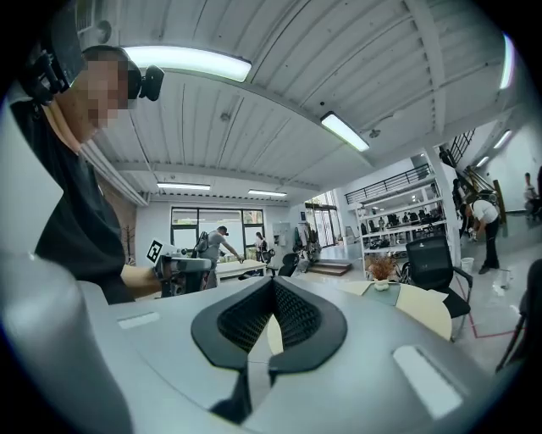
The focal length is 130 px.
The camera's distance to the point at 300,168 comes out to 3.13 meters.
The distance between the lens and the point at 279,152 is 2.42 meters.
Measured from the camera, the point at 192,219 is 4.17 meters away.
